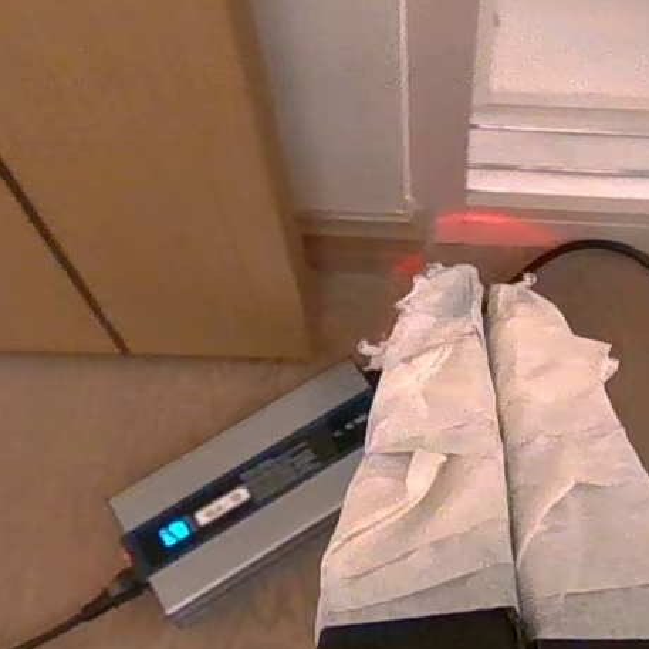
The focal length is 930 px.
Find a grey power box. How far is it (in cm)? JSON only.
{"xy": [249, 493], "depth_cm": 69.7}
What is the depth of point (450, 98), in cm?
67.0
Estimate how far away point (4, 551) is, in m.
0.732
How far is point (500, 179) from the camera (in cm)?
79.6
